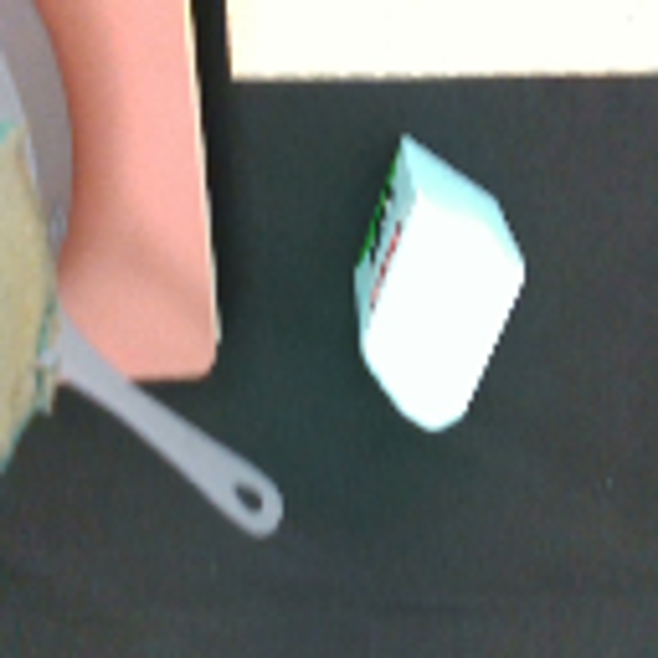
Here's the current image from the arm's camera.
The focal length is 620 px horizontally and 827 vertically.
1. Can you tell me whether the carton at (439, 280) or the point at (285, 331) is closer to the camera?
the carton at (439, 280)
2. Which has the larger distance to the camera, the grey utensil handle at (182, 444) or the point at (460, 59)?
the point at (460, 59)
3. Which is the more distant of the point at (521, 187) and the point at (634, 454)?
the point at (634, 454)
4. Camera distance of the point at (552, 264)?
around 274 millimetres
